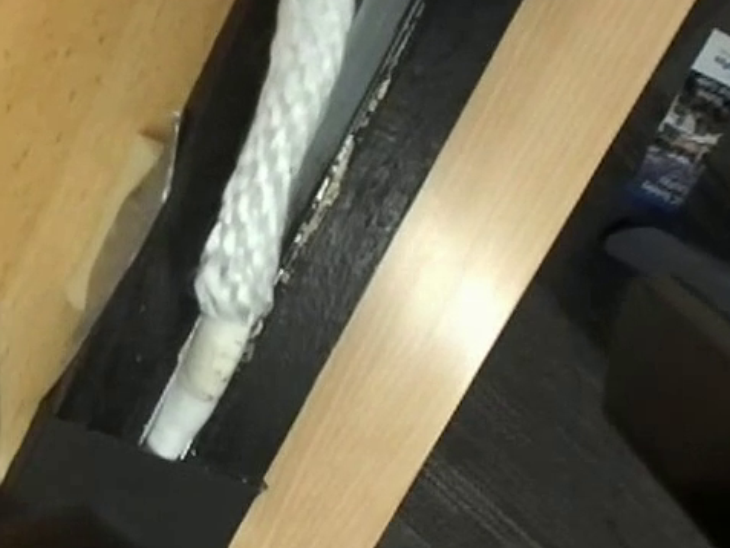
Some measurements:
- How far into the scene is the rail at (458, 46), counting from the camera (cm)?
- Around 30.3 centimetres.
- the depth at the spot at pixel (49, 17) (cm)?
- Roughly 31.3 centimetres from the viewpoint.
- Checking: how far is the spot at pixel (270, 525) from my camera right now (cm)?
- Depth: 40.1 centimetres.
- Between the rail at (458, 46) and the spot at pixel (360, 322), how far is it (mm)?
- It comes to 115 millimetres.
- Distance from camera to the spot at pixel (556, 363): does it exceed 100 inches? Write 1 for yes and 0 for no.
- 0
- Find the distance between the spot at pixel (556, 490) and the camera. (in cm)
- That's 156.6 centimetres.
